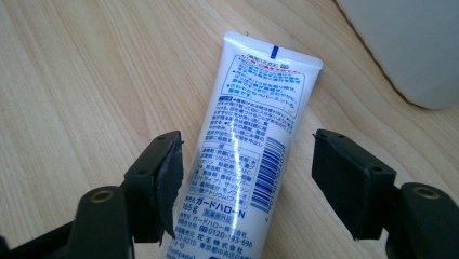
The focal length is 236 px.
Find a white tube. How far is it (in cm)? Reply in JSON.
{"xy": [251, 140], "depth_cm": 10.6}
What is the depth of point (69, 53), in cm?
15.0
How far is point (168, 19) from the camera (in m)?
0.16
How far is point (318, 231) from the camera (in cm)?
12.3
